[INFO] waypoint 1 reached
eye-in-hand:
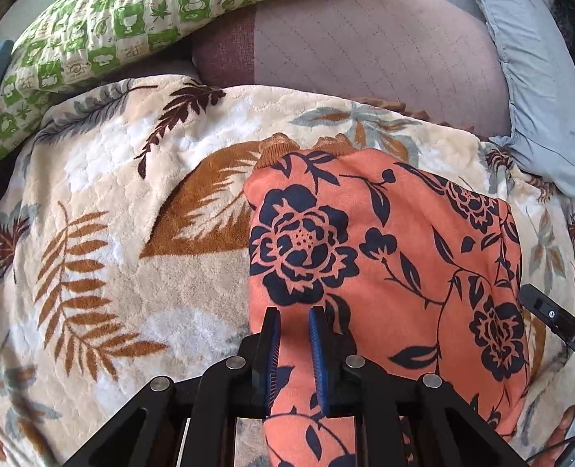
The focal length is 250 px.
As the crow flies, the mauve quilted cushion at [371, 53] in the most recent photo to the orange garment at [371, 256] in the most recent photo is 244 millimetres.
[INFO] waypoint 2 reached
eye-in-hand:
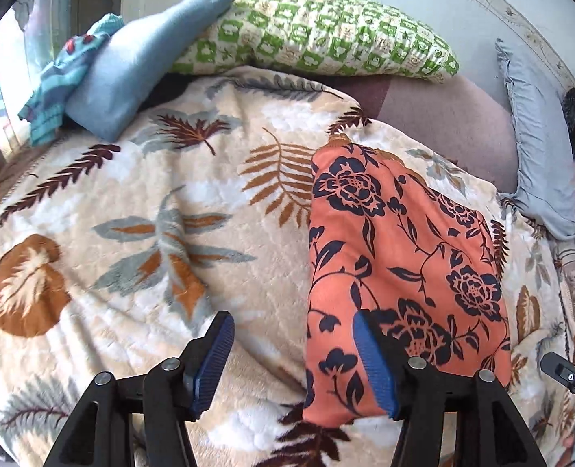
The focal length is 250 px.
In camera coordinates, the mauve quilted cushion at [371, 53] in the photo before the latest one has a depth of 221 millimetres.
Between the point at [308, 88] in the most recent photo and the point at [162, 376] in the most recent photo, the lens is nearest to the point at [162, 376] in the most recent photo.
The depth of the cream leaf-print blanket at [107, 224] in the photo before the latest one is 160 millimetres.
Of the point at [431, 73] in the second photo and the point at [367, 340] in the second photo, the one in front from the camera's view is the point at [367, 340] in the second photo.
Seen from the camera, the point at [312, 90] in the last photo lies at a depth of 283 millimetres.
